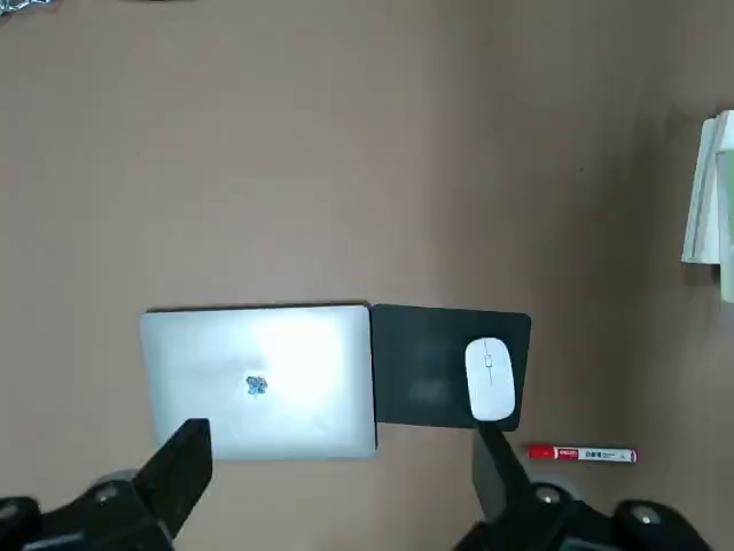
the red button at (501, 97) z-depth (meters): Not in frame
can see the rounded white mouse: Yes
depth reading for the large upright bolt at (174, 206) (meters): No large upright bolt in this image
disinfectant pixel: No disinfectant in view
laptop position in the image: (260, 383)
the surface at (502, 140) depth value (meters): 0.546
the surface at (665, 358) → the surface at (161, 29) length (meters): 0.765
